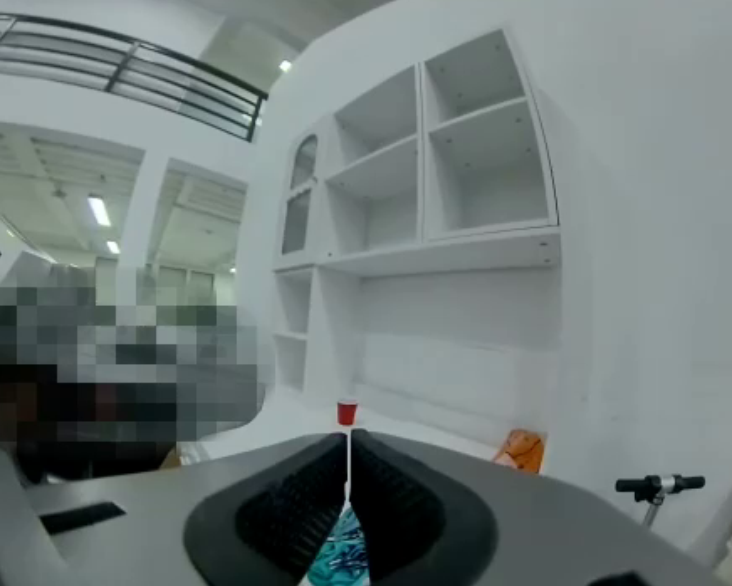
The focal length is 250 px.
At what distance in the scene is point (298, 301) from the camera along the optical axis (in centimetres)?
110.1

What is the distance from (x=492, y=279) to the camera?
734mm

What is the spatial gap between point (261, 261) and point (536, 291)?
1786mm

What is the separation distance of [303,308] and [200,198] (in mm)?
2691

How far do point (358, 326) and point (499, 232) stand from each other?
2.204 ft

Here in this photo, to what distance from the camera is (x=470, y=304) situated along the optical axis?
768 millimetres

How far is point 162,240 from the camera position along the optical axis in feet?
9.532

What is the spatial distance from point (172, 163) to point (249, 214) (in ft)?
3.111

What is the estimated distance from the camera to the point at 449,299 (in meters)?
0.817

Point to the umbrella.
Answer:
[343, 556]

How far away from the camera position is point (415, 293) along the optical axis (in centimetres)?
90.1

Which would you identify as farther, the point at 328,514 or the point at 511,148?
the point at 511,148

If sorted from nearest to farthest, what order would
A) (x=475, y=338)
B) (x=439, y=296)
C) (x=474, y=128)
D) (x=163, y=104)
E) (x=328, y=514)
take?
1. (x=328, y=514)
2. (x=474, y=128)
3. (x=475, y=338)
4. (x=439, y=296)
5. (x=163, y=104)

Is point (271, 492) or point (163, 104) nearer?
point (271, 492)

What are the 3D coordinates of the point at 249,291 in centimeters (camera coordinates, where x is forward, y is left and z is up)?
(193.4, 94.0, 2.0)

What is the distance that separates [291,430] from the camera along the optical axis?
67.7cm

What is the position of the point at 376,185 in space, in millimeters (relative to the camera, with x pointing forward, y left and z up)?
(949, -45, 415)

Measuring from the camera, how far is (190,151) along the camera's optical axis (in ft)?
6.425
